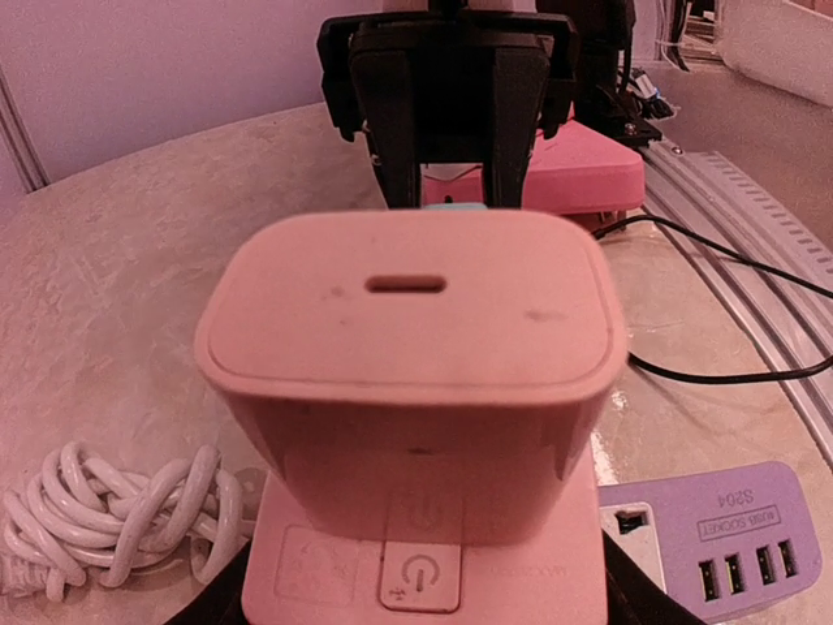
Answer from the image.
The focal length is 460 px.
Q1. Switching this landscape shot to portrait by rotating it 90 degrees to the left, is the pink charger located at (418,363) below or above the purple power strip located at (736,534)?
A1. Below.

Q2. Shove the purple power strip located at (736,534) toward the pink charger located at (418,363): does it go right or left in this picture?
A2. Left.

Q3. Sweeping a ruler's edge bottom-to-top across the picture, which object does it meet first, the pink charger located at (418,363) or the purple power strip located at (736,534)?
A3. The purple power strip.

